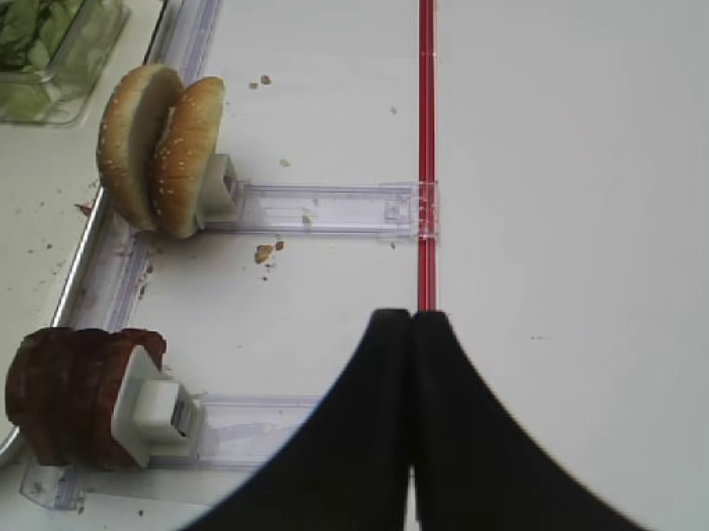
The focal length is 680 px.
**The pale round bun seen at [147, 93], left or right of the fingertips, and how much?
[a] left by 13.1 cm [b] right by 13.1 cm**
a

